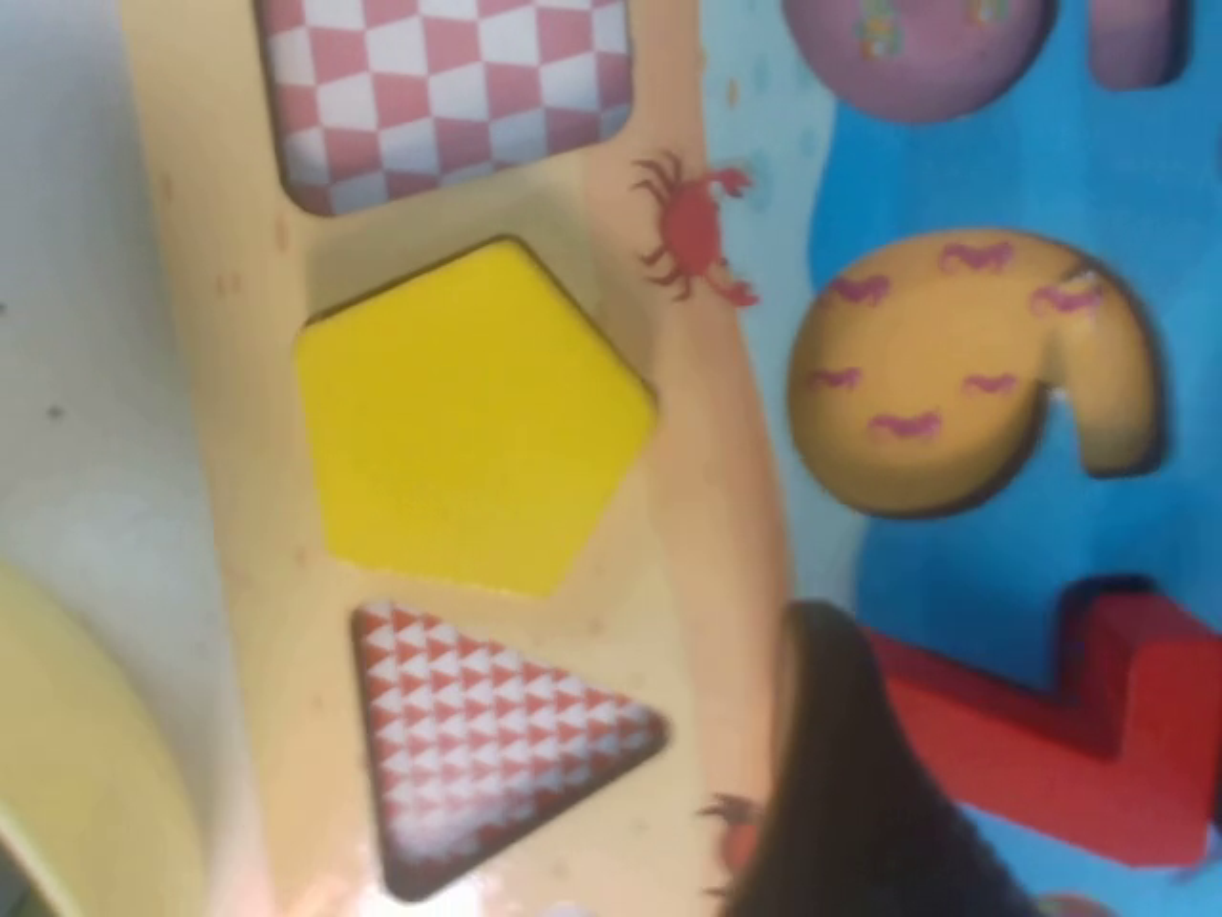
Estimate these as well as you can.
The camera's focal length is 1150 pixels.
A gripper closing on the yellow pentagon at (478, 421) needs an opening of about 3 centimetres.
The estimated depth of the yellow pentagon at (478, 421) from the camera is 11 centimetres.
